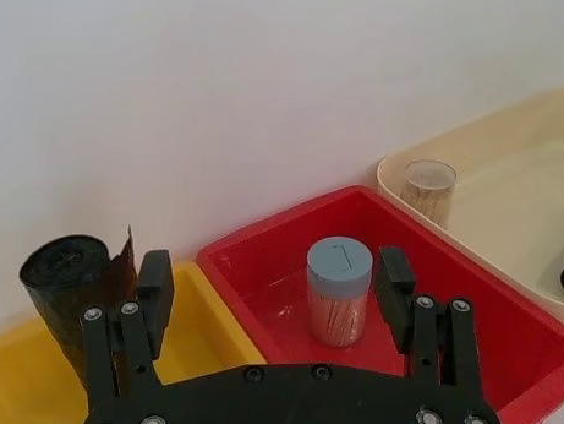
Q: How far is the bag at x=64, y=288 to the spot at x=213, y=395? No need to be exact.
A: 0.17 m
Q: I need to know if the bag at x=64, y=288 is closer than 0.56 m to the camera.
A: yep
Q: Estimate depth: the spot at x=277, y=200. No need to be exact.
A: 0.45 m
Q: what's the real distance the spot at x=258, y=217 to the spot at x=277, y=200
No need to be exact.
A: 0.02 m
